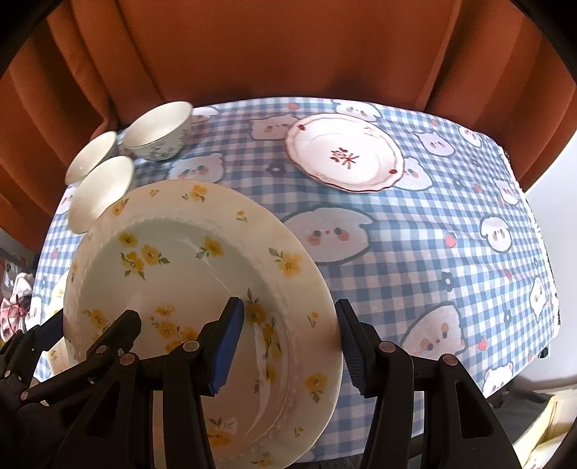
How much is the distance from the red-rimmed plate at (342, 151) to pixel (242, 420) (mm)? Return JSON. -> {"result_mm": 347}
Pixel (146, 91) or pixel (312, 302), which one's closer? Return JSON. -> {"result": "pixel (312, 302)"}
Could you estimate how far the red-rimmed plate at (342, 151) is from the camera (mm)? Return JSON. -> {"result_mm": 315}
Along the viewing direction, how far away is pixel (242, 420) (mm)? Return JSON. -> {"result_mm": 95}
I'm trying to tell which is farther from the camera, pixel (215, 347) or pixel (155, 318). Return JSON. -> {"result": "pixel (155, 318)"}
